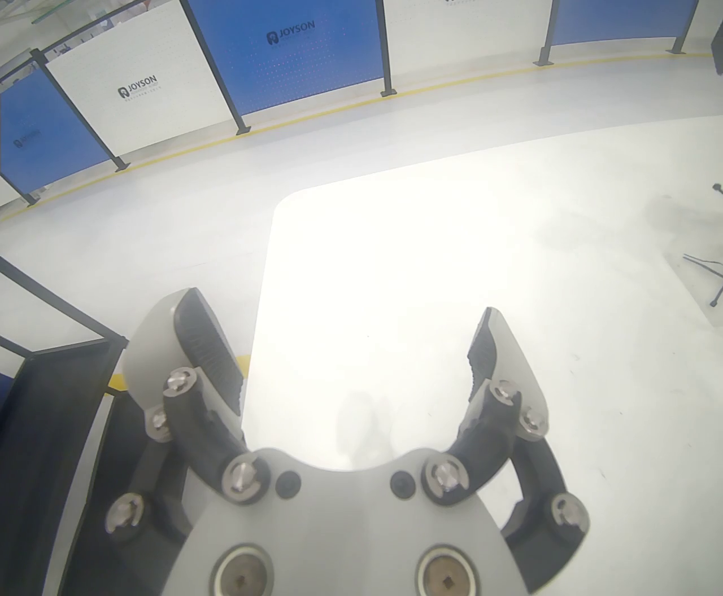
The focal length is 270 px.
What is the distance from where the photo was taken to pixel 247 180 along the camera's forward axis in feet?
6.532

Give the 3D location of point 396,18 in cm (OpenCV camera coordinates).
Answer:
(36.0, -222.3, 201.4)

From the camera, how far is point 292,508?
54 millimetres

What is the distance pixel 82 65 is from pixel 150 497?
3513 millimetres

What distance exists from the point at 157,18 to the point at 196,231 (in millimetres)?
1725

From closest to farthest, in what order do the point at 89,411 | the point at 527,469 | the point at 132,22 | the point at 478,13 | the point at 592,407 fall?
the point at 527,469 → the point at 592,407 → the point at 89,411 → the point at 132,22 → the point at 478,13

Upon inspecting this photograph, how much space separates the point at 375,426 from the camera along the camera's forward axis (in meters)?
0.227

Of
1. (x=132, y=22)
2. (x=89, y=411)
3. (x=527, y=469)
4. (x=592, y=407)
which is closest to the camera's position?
(x=527, y=469)

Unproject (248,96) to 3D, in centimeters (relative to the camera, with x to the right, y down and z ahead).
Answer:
(-91.8, -180.3, 233.8)

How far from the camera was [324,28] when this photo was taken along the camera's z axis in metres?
1.998

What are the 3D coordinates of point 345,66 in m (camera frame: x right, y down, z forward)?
(-0.047, -1.974, 2.230)

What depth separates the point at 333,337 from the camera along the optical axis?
288 millimetres

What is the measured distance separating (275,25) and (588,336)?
284.5 cm

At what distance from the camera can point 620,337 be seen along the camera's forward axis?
225 millimetres

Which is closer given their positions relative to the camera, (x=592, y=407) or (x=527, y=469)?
(x=527, y=469)

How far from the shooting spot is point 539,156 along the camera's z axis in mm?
393

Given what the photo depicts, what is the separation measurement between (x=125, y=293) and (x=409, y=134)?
2.122m

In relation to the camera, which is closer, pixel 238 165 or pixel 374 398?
pixel 374 398

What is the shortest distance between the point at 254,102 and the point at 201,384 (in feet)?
9.975

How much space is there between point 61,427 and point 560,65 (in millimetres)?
3873

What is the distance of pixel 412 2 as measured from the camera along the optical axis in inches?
76.19

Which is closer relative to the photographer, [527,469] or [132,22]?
[527,469]

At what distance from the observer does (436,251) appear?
12.93 inches
